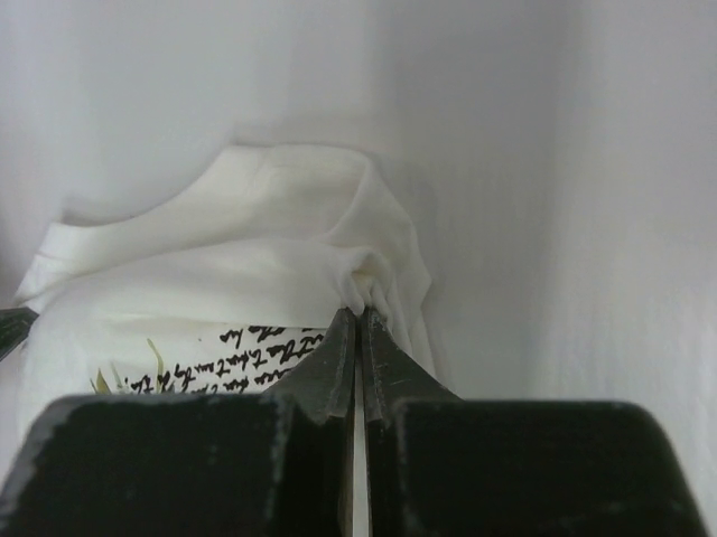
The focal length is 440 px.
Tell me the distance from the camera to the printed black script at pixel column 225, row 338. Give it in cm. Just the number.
19.5
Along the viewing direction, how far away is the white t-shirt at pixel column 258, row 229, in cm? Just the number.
19.6
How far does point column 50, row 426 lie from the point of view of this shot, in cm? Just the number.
3.5
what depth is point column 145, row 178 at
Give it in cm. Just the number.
23.6
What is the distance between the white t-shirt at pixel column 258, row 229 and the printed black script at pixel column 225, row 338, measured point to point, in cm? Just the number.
5.0
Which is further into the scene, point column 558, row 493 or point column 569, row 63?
point column 569, row 63
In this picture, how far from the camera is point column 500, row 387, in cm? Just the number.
15.4
